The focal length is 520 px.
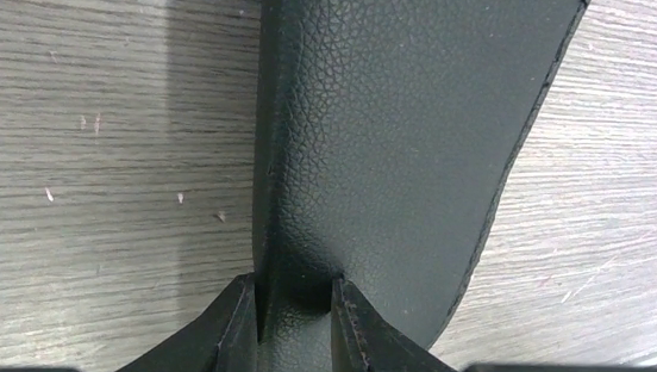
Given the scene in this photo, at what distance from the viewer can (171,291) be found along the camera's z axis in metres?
0.16

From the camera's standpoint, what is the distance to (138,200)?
0.14m

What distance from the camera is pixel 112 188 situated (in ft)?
0.45

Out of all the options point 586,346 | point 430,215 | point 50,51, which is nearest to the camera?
point 50,51

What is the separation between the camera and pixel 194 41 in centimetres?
12.8

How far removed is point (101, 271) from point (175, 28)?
73 mm

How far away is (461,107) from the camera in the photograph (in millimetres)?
151

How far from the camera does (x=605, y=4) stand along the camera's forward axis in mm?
194

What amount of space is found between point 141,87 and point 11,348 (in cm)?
8.9

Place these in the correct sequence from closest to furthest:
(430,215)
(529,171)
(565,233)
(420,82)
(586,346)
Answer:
1. (420,82)
2. (430,215)
3. (529,171)
4. (565,233)
5. (586,346)

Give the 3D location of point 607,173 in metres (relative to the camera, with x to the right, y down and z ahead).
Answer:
(0.135, -0.006, 0.256)

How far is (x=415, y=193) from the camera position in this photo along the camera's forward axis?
0.15m

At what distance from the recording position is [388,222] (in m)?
0.15

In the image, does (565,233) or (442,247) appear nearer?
(442,247)

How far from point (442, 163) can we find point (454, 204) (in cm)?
2.0

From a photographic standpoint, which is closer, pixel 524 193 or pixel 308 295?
pixel 308 295

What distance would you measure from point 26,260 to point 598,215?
10.34 inches

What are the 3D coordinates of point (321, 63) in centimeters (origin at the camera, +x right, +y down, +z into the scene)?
(-0.2, -2.7, 11.8)

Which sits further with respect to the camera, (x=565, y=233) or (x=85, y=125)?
(x=565, y=233)

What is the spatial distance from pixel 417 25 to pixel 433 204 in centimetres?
5.8

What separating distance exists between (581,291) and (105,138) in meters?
0.29

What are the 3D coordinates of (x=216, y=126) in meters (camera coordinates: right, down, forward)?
(-0.031, -0.016, 0.143)

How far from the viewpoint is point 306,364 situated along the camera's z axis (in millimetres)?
160
